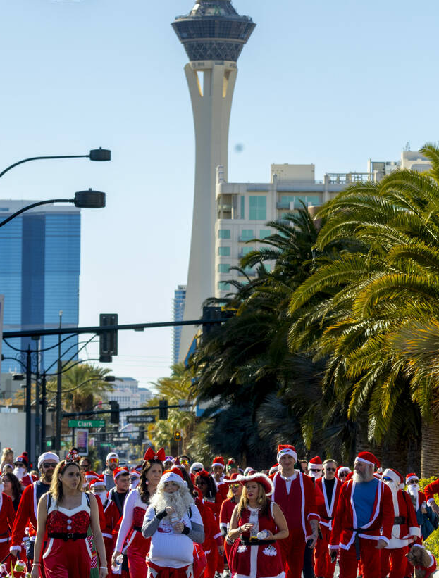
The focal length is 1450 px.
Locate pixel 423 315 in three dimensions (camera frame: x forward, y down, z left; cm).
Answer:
(2800, 51, -392)

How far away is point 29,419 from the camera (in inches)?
2164

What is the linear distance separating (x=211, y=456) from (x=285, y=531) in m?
43.1

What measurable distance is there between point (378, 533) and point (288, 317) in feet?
80.6

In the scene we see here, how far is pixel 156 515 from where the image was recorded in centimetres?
1238

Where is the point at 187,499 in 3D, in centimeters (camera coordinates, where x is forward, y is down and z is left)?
(1255, 182, 28)

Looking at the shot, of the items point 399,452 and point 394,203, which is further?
point 399,452

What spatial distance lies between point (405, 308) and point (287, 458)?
43.3 feet

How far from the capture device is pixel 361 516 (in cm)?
1551

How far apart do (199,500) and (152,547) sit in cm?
516

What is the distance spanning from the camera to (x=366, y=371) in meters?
32.0

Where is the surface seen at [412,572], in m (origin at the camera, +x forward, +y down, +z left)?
(23.33, 4.53, -3.08)

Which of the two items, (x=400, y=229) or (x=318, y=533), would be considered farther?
(x=400, y=229)

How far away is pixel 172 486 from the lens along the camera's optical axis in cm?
1243

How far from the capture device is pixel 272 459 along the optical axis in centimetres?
5272

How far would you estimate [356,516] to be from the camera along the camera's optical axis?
1552 centimetres

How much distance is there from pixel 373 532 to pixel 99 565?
396 cm

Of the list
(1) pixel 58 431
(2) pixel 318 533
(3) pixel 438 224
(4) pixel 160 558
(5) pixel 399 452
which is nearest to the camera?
(4) pixel 160 558

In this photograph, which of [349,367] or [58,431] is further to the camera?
[58,431]

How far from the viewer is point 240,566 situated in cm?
1394

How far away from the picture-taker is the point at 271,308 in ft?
152

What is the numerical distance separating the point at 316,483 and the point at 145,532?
28.2ft

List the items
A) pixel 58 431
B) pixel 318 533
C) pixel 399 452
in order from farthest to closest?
pixel 58 431, pixel 399 452, pixel 318 533
